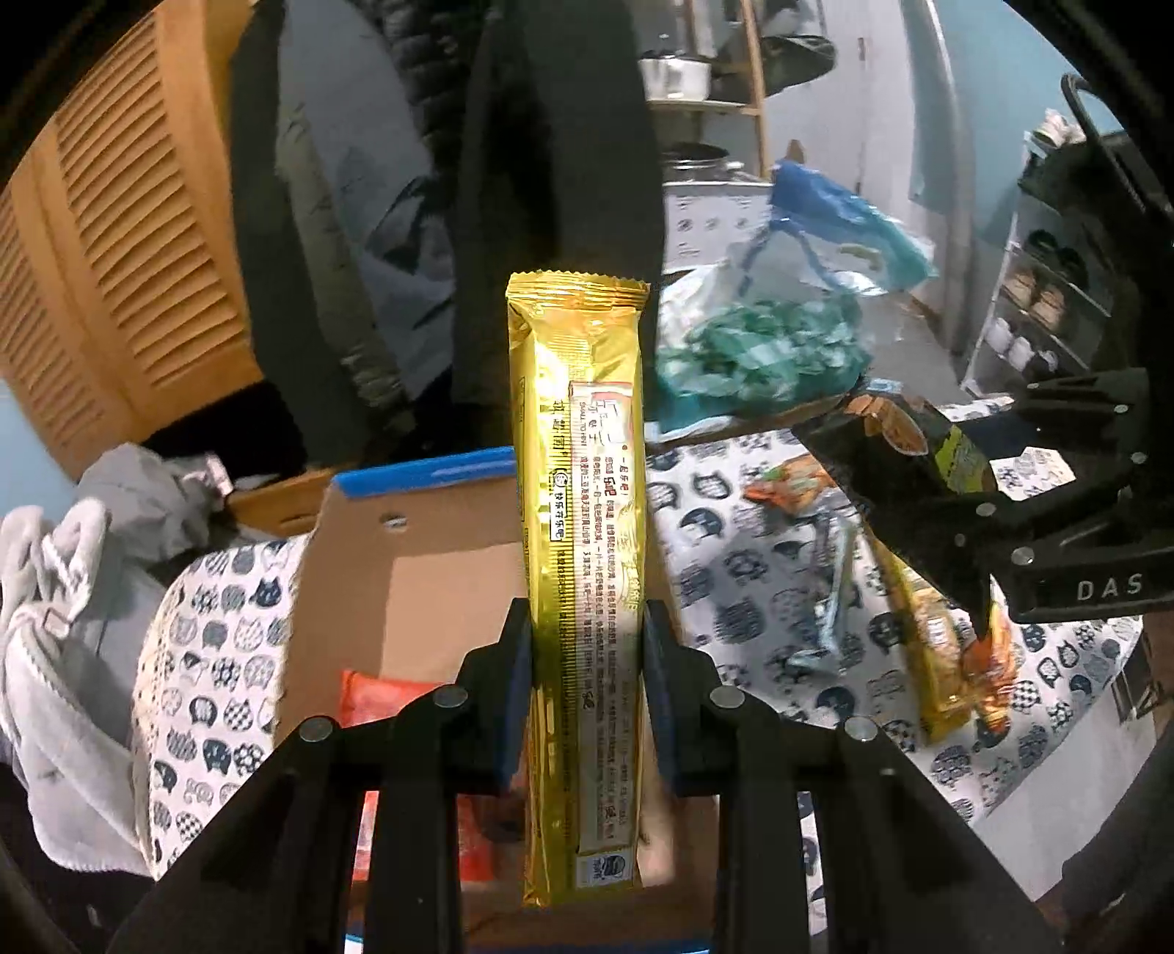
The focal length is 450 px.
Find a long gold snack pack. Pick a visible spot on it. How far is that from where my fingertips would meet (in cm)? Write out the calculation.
Where the fingertips would meet: at (583, 612), depth ≈ 13.1 cm
Long gold snack pack: at (572, 326), depth ≈ 11.4 cm
Ahead = object depth - fingertip depth = 11.4 - 13.1 = -1.7 cm
Right of the fingertips ≈ -0.3 cm
Down from the fingertips ≈ -8.0 cm
Total distance = √(ahead² + right² + down²) = √((-1.7)² + (-0.3)² + (-8.0)²) = 8.2 cm
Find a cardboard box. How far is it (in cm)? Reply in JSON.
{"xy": [413, 574], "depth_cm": 36.9}
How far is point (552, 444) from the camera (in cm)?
11.0
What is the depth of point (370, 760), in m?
0.06
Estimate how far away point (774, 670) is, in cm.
27.6
